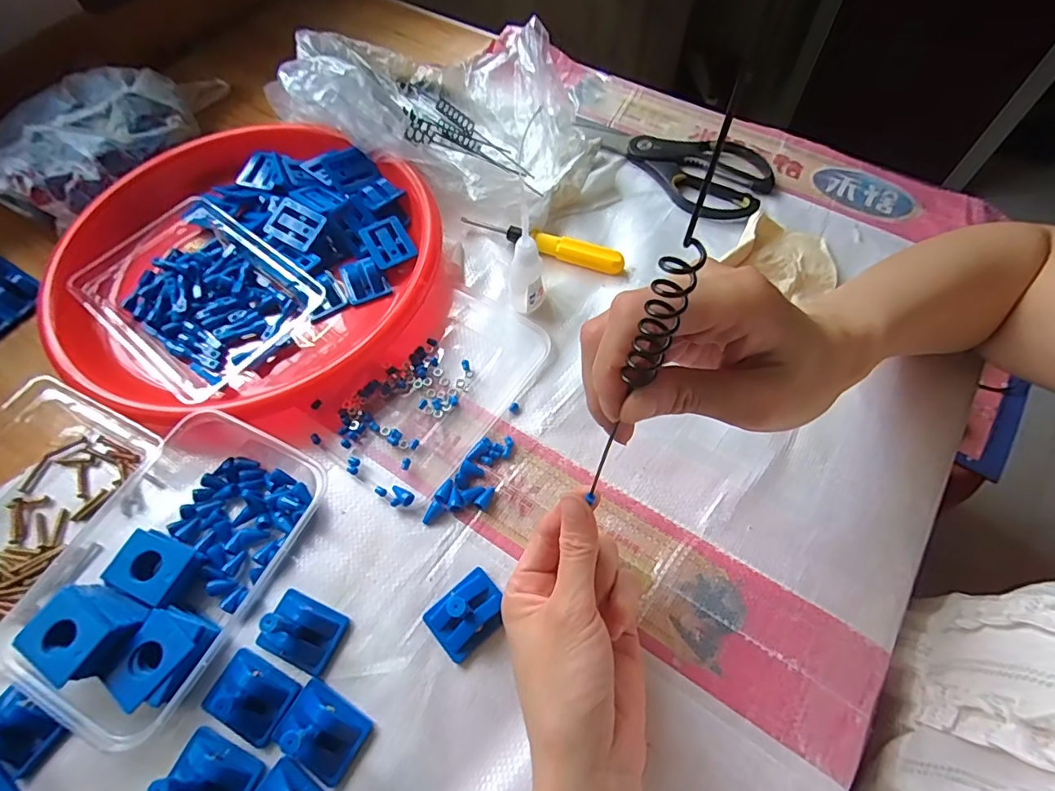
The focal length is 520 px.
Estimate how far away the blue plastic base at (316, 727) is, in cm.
27.5
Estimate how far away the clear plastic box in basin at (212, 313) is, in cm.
40.3
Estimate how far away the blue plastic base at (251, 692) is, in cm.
28.3
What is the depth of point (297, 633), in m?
0.271
